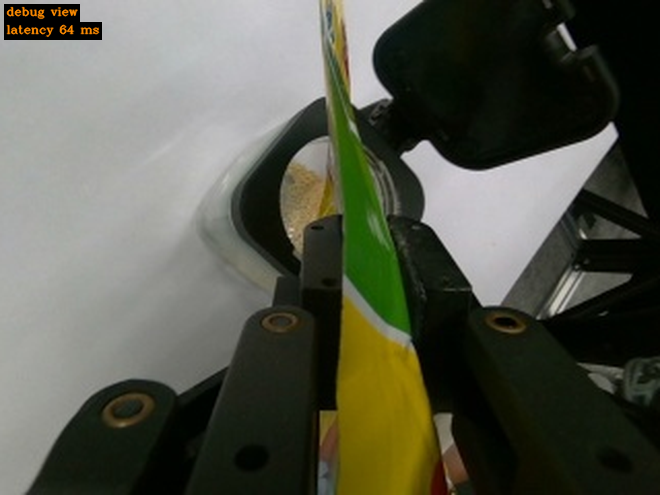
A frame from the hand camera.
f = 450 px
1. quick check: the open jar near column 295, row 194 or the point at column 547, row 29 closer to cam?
The point at column 547, row 29.
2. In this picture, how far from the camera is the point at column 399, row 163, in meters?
0.203 meters.
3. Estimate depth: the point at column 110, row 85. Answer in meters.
0.218 meters.
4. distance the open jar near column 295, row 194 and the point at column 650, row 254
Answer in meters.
1.417 meters.
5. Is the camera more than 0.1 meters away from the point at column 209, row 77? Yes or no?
Yes.
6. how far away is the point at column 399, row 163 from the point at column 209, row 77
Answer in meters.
0.118 meters.
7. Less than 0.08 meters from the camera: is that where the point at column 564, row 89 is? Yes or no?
No.
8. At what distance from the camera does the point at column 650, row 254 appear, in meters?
1.269 meters.
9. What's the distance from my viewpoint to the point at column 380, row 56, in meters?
0.180 meters.
